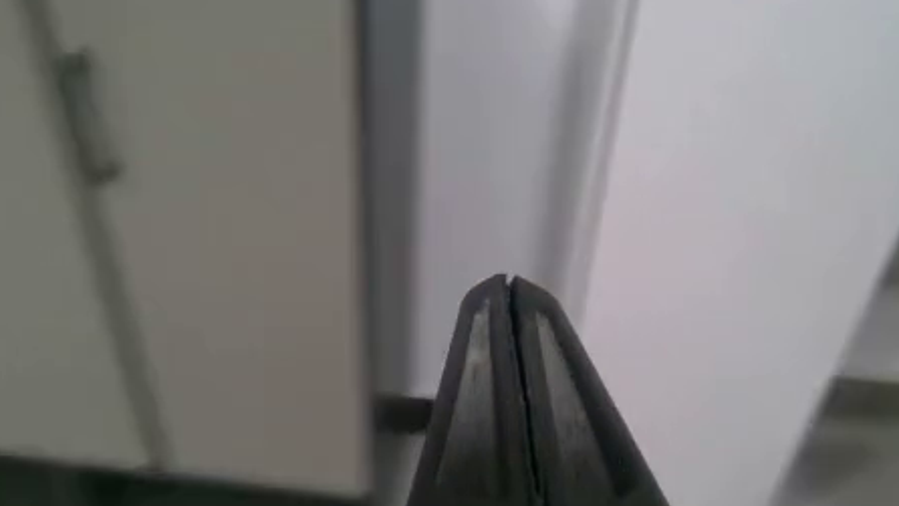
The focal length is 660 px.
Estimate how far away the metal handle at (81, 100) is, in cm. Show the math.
Real size: about 9.9 cm
Opposite edges: (69, 52), (104, 183)
Size in pixels = sqrt((104 - 69)^2 + (183 - 52)^2) = 136 px
Distance from the camera = focal length * real size / size in pixels = 660 * 9.9 / 136 = 48.0 cm
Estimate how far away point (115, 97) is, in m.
0.488
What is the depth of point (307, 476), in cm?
74.8
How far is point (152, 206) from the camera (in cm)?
54.2
